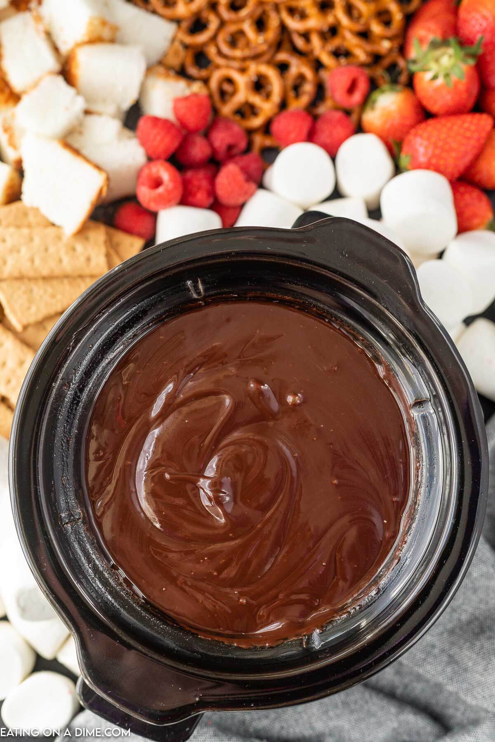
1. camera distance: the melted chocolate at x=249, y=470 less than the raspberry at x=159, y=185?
Yes
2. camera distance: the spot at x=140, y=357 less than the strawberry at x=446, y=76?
Yes
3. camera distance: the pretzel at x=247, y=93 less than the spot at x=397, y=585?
No
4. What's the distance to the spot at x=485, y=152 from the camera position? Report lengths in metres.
The spot at x=485, y=152 sits about 0.401 metres away.
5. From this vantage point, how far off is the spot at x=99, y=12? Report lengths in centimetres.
Depth: 39.1 centimetres.
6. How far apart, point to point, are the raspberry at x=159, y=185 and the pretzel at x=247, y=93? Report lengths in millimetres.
They're about 58 millimetres apart.
